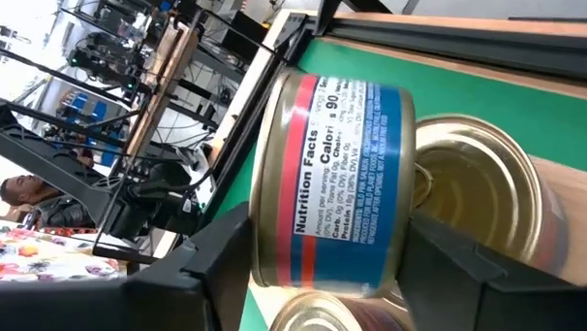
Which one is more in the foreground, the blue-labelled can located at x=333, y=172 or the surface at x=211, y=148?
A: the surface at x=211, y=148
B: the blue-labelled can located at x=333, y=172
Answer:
B
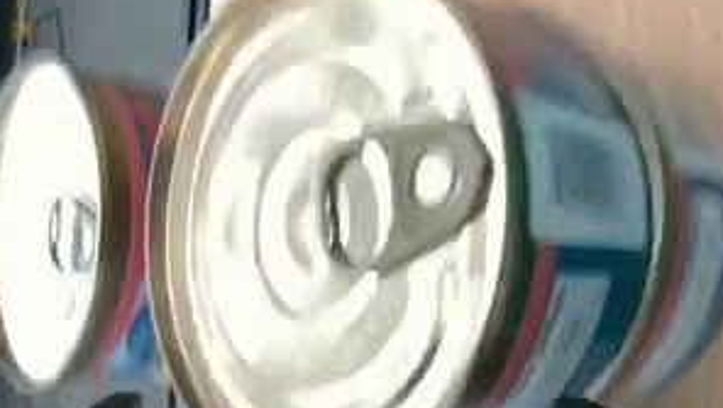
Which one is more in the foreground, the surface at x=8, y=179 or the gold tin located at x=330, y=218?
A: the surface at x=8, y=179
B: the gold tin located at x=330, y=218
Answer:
B
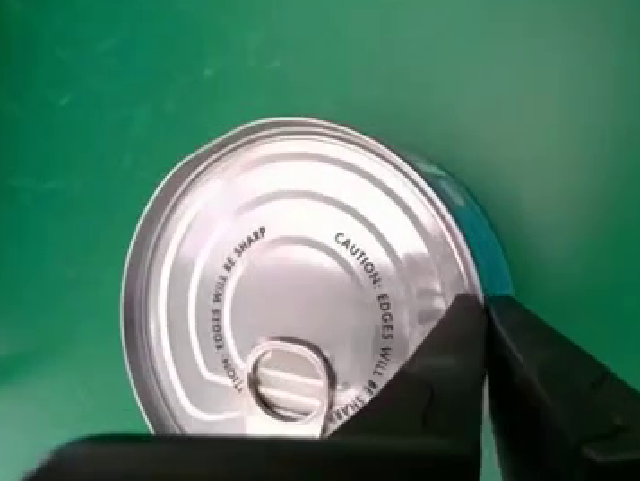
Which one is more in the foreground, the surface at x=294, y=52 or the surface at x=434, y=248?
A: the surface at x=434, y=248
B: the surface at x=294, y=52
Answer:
A
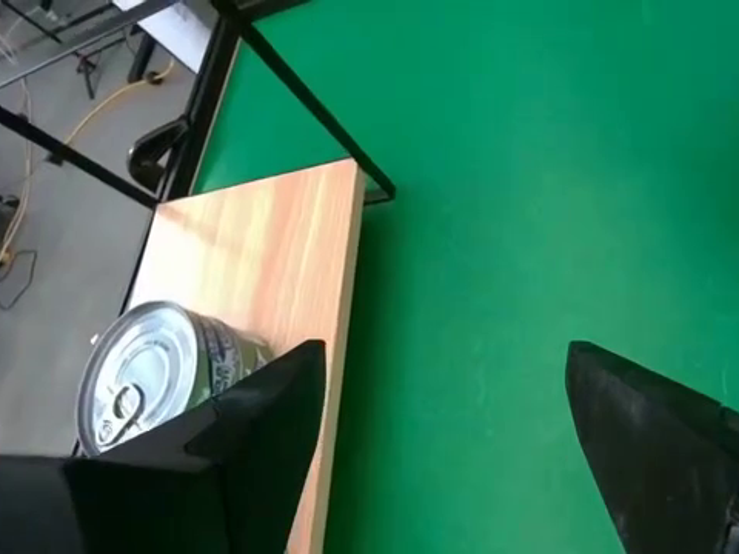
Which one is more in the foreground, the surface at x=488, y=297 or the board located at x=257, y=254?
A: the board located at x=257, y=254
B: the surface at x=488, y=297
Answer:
B
